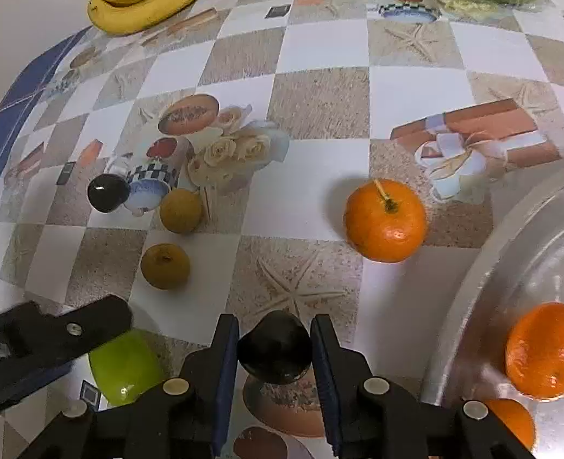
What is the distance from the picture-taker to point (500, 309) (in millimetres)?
118

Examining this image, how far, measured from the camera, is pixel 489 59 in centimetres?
17.7

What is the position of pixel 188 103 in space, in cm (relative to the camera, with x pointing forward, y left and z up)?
(23.8, 7.2, 9.8)

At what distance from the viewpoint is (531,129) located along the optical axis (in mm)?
151

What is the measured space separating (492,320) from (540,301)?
0.03 meters

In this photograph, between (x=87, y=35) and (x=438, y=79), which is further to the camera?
(x=87, y=35)

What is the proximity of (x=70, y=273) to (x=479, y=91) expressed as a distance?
307mm

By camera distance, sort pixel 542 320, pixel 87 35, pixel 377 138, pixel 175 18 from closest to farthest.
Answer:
pixel 542 320, pixel 377 138, pixel 175 18, pixel 87 35

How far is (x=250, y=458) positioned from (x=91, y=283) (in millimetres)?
154

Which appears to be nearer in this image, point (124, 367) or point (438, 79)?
point (124, 367)

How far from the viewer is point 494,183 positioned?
0.487ft

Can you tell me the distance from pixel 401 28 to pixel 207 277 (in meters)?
0.22

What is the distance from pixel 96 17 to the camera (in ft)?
1.06

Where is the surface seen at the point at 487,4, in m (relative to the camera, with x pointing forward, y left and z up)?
(0.199, -0.181, 0.197)

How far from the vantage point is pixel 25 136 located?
0.33 meters

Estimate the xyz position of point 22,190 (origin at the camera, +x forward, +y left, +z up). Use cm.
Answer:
(28.3, 28.5, 4.6)

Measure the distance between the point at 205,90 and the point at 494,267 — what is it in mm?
227

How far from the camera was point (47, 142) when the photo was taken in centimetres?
29.8

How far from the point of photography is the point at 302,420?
0.13 meters

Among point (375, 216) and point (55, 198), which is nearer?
point (375, 216)

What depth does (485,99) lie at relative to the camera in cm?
16.7

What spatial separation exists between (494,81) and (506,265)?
0.441 ft

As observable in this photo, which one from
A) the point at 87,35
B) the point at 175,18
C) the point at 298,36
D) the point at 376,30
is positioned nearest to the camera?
the point at 376,30
